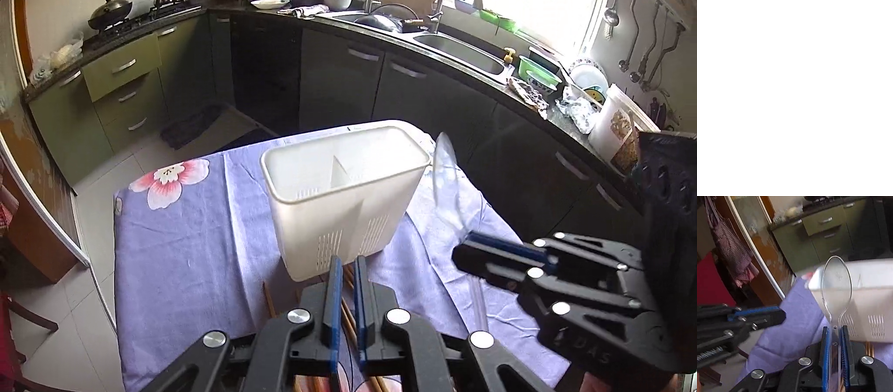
[request] Pick the farther one: pixel (757, 252) or the white caddy located at (873, 300). Format: JSON
[reply] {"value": "pixel (757, 252)"}
[request] What's the range from the camera to pixel (818, 298) (cm)? Format: JSON
[reply] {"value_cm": 23.4}
[request] Is pixel (750, 294) or is pixel (883, 273) the farther one from the camera? Format: JSON
[reply] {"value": "pixel (750, 294)"}
[request] How far would I have to move to get from pixel (750, 294) to pixel (757, 252) in a straight line (cm)? Format: JSON
[reply] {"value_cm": 120.1}
[request] I want the depth gap: how far behind pixel (792, 389) is pixel (828, 205) (cm)? Format: JSON
[reply] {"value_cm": 139.8}
[request] What's the distance from my viewpoint to pixel (766, 352) (cm)? Format: JSON
[reply] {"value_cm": 38.8}
